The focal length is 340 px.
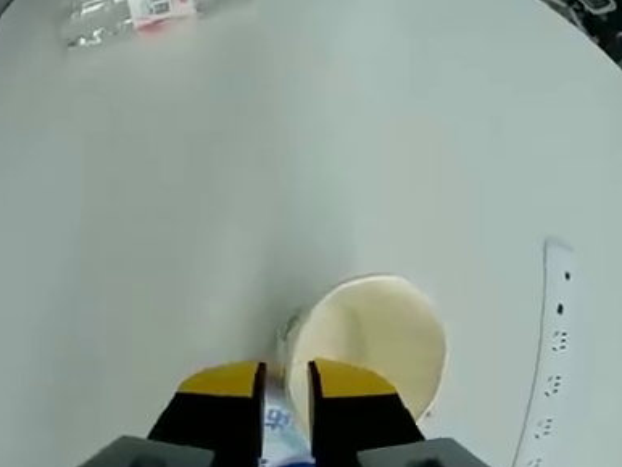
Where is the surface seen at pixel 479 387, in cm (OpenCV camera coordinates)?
(12.9, 11.7, 21.6)

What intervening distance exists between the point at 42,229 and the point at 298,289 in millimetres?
171

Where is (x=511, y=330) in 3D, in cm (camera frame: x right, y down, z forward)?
(16.2, 8.0, 23.2)

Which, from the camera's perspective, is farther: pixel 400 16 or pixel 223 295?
pixel 400 16

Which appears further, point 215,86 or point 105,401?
point 215,86

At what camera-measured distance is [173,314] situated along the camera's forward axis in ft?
0.596

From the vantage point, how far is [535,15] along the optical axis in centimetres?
36.9

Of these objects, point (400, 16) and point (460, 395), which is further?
point (400, 16)

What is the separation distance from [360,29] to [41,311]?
1.084 ft

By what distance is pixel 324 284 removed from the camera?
0.206 m

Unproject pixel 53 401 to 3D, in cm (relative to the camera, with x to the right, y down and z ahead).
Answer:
(-15.7, 11.2, 14.9)

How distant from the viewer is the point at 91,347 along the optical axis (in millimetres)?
165

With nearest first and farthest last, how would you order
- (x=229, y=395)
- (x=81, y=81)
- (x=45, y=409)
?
(x=229, y=395) < (x=45, y=409) < (x=81, y=81)

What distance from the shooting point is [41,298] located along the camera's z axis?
0.529 ft

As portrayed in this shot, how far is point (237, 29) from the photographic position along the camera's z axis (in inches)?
9.10

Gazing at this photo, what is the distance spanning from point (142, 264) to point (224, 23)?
7.78 inches

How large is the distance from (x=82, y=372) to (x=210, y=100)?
0.199 meters

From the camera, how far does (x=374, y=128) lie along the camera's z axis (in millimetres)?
238

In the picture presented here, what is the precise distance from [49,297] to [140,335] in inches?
2.64

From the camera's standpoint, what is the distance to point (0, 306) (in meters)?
0.151

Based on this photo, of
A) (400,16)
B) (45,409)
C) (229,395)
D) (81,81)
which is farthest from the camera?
(400,16)

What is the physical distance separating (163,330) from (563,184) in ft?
1.248

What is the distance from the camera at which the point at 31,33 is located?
18.8 centimetres
